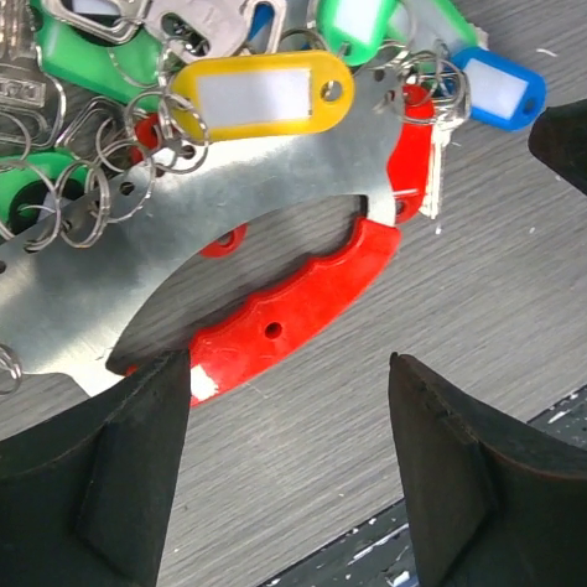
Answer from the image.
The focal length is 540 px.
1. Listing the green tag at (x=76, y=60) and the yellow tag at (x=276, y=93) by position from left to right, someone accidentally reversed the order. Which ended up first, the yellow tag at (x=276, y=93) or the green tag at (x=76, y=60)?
The yellow tag.
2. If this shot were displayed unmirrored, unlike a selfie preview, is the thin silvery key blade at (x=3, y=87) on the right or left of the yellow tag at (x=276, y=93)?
Left.
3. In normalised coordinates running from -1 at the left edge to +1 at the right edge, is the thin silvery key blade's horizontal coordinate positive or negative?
Negative.
